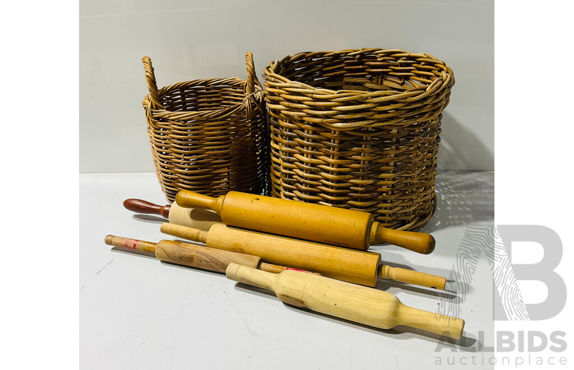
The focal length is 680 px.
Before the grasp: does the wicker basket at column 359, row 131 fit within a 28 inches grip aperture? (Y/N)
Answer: Y
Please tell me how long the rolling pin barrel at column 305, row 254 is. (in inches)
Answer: 16.6 inches
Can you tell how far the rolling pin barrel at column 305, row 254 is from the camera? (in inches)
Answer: 39.0 inches
